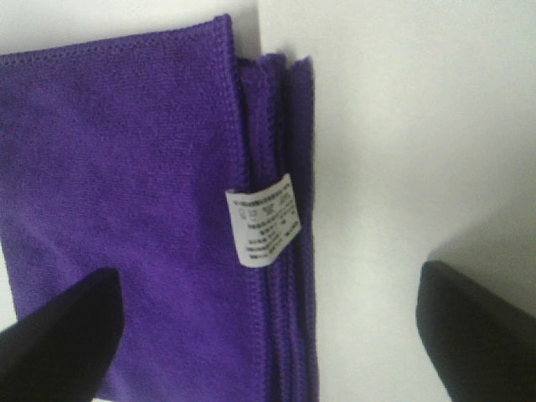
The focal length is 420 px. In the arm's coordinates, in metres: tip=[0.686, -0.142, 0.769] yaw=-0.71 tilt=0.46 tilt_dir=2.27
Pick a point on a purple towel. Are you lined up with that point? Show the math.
Purple towel: pixel (129, 133)
Spot straight below the gripper: (284, 277)
Gap right in the image ≈ -0.058 m
Gap up in the image ≈ 0.040 m
Image right, in the arm's axes = (cos(yaw), sin(yaw)) = (cos(-0.71), sin(-0.71)) = (0.758, -0.652)
Image up, in the arm's axes = (-sin(yaw), cos(yaw)) = (0.652, 0.758)
Move = gap right × image right + gap up × image up = -0.058 × (0.758, -0.652) + 0.040 × (0.652, 0.758) = (-0.018, 0.068) m
Goal = tip + move = (0.686, -0.142) + (-0.018, 0.068) = (0.668, -0.074) m
Distance to move = √((-0.018)² + 0.068²) = 0.070 m
Lined up (within 0.02 m)? 0.070 ≥ 0.02, so no
